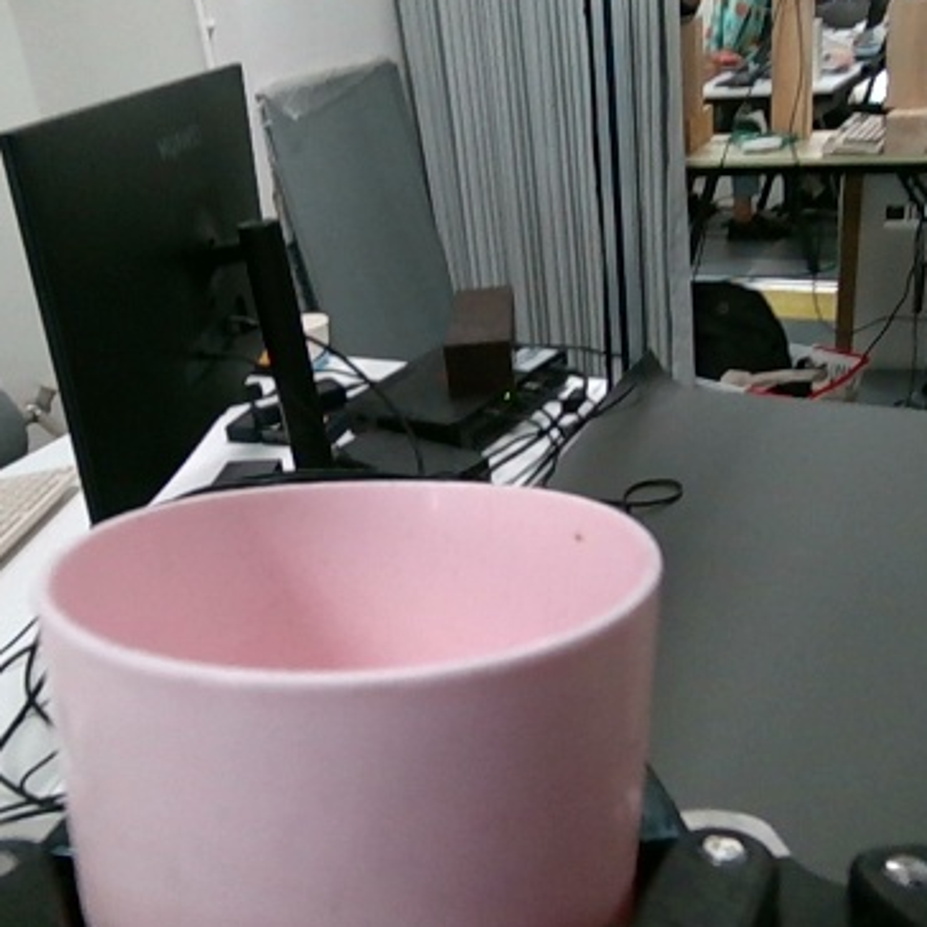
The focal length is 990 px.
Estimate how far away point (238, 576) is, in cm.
12.4
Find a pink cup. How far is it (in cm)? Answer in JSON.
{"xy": [352, 706], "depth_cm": 7.7}
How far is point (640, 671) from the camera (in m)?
0.10
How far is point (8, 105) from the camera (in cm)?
242.9
